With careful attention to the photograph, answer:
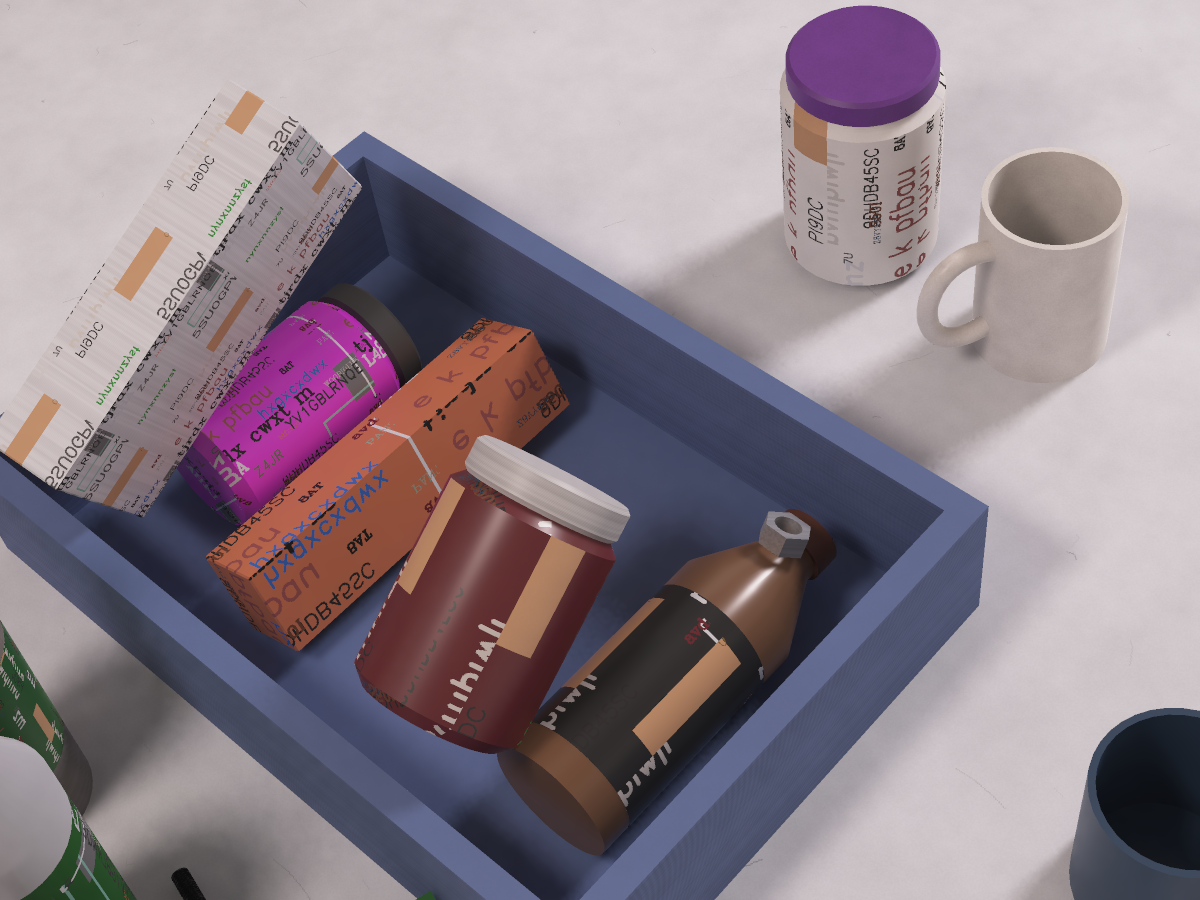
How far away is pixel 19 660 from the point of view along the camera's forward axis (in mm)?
784

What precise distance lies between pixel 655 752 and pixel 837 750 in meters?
0.085

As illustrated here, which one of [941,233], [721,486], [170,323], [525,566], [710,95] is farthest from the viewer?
[710,95]

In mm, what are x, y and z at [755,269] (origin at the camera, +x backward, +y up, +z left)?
(-1007, 93, -80)

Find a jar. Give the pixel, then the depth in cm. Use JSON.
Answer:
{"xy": [298, 399], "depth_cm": 89.9}

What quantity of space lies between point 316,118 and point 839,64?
1.106 feet

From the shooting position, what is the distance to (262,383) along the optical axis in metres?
0.898

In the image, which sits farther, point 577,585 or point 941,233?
point 941,233

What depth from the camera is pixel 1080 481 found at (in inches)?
35.64

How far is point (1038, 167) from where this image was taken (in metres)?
0.916

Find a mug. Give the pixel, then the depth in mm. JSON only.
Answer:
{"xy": [1033, 284], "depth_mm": 891}

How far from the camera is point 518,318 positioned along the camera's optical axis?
3.199 feet

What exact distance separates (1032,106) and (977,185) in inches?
2.66

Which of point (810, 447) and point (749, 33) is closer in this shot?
point (810, 447)

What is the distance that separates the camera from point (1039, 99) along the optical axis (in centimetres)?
106.3

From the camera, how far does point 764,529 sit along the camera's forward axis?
82.9 centimetres

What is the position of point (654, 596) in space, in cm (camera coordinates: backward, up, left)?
(-82.8, -6.2, -2.3)

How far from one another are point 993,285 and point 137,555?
42.2cm

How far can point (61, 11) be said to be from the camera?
3.916 ft
